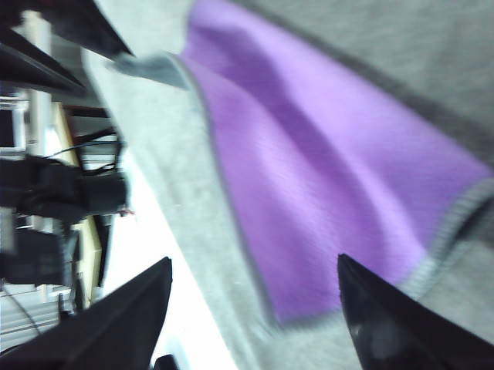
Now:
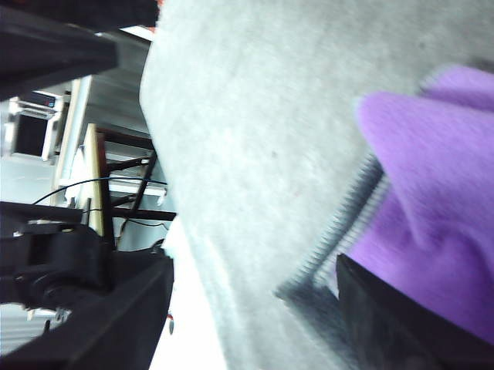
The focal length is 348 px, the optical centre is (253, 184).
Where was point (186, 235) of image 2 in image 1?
[133, 154]
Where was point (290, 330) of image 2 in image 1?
[185, 175]
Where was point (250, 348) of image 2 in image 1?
[171, 199]
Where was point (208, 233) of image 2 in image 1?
[143, 145]
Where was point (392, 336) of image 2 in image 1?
on the gripper
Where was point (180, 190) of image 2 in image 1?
[125, 125]
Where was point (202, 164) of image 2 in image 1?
[134, 99]
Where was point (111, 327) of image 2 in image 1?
on the gripper
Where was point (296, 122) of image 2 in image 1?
[172, 50]
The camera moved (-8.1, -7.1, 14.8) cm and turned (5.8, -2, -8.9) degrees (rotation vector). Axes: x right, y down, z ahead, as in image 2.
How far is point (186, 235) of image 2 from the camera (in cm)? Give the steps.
Match in image 1: (133, 154)
Lens distortion: small
Corrected for the turn = (133, 154) rotated by (-5.8, 2, 8.9) degrees = (150, 172)
Parallax in y = 172 − 235 = -63 px
Pixels from centre = 172 − 184 = -12 px
Depth = (focal length × move down − pixels from centre × move ahead) / parallax = (348 × (-7.1) − (-12) × 14.8) / (-63) = (-2470.8 − (-177.6)) / (-63) = -2293.2 / (-63) = 36.4 cm
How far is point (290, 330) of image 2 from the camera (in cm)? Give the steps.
Match in image 1: (185, 175)
Lens distortion: small
Corrected for the turn = (185, 175) rotated by (-5.8, 2, 8.9) degrees = (197, 201)
Parallax in y = 201 − 330 = -129 px
Pixels from centre = 201 − 184 = 17 px
Depth = (focal length × move down − pixels from centre × move ahead) / parallax = (348 × (-7.1) − 17 × 14.8) / (-129) = (-2470.8 − 251.6) / (-129) = -2722.4 / (-129) = 21.1 cm
